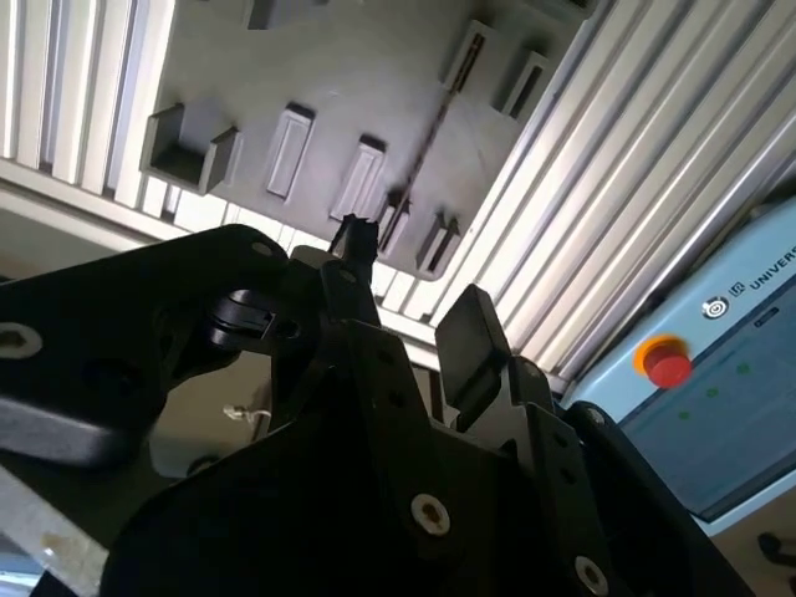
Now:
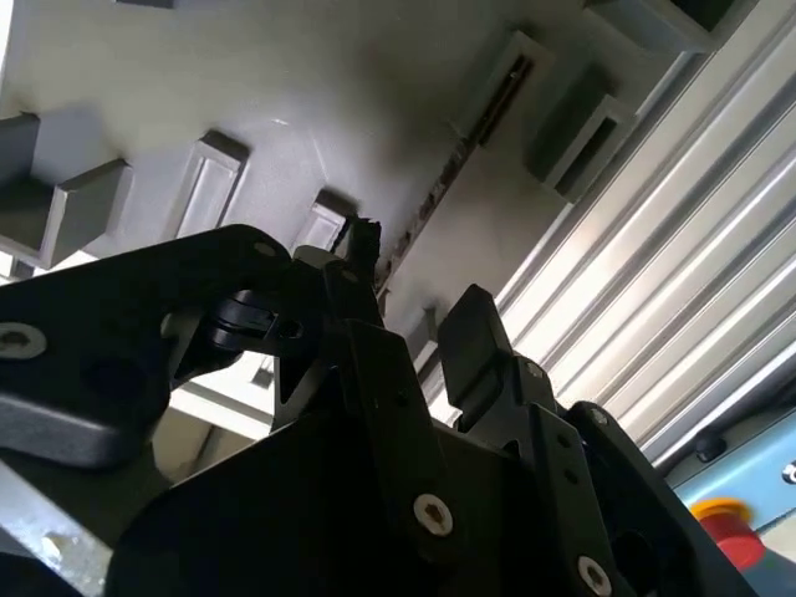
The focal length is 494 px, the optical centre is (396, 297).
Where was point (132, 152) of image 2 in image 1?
[241, 122]
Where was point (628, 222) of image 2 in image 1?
[569, 137]
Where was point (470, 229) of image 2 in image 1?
[461, 152]
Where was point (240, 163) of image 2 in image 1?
[310, 121]
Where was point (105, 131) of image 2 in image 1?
[224, 110]
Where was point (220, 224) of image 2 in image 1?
[298, 165]
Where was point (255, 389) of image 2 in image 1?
hidden
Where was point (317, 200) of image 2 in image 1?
[360, 141]
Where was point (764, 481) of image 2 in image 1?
[691, 317]
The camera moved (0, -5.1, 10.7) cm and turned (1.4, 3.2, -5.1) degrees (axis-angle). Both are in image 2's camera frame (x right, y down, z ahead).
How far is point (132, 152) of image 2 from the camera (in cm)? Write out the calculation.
Same point in image 1: (241, 122)
Lens distortion: small
With the camera's turn undone = (241, 122) rotated by (-1.4, -3.2, 5.1) degrees = (228, 118)
Disparity in x = 228 - 132 = 96 px
Pixels from centre = 228 - 396 = -168 px
Depth = (focal length × move right - pixels from centre × move ahead) / disparity = (494 × 0 - (-168) × 10.7) / 96 = (0 - (-1797.6)) / 96 = 1797.6 / 96 = 18.7 cm
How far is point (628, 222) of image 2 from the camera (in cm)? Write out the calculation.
Same point in image 1: (569, 137)
Lens distortion: small
With the camera's turn undone = (569, 137) rotated by (-1.4, -3.2, 5.1) degrees = (550, 167)
Disparity in x = 550 - 628 = -78 px
Pixels from centre = 550 - 396 = 154 px
Depth = (focal length × move right - pixels from centre × move ahead) / disparity = (494 × 0 - 154 × 10.7) / (-78) = (0 - 1647.8) / (-78) = -1647.8 / (-78) = 21.1 cm
